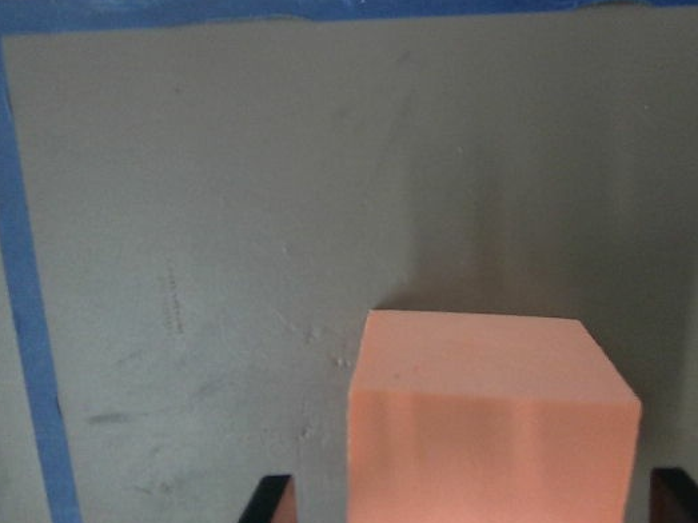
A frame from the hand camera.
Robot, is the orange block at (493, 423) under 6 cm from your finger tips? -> Yes.
